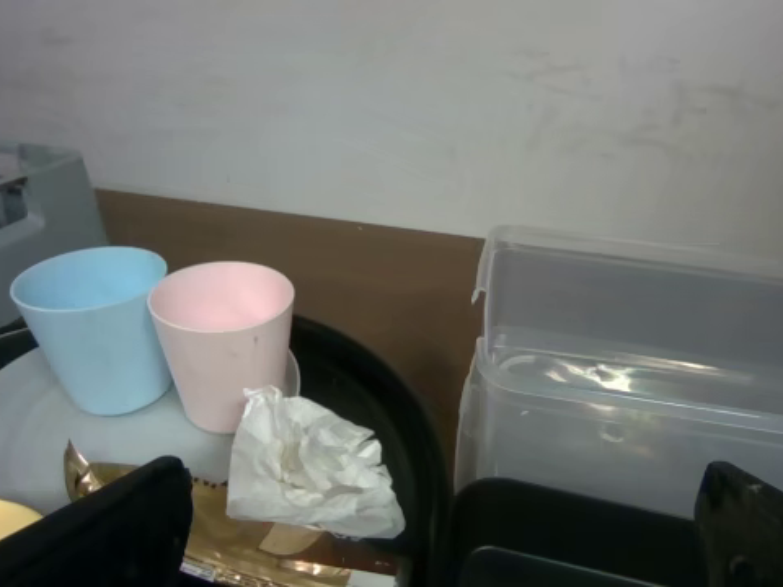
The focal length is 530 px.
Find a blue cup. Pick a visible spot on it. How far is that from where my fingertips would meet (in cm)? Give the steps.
Where the fingertips would meet: at (439, 486), depth ≈ 9.5 cm
Blue cup: at (80, 292), depth ≈ 31.7 cm
Ahead = object depth − fingertip depth = 31.7 − 9.5 = 22.2 cm
Right of the fingertips ≈ -21.7 cm
Down from the fingertips ≈ -3.4 cm
Straight-line distance = √(ahead² + right² + down²) = √(22.2² + (-21.7)² + (-3.4)²) = 31.2 cm
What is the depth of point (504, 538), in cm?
26.6
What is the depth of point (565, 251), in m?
0.376
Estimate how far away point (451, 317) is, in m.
0.470
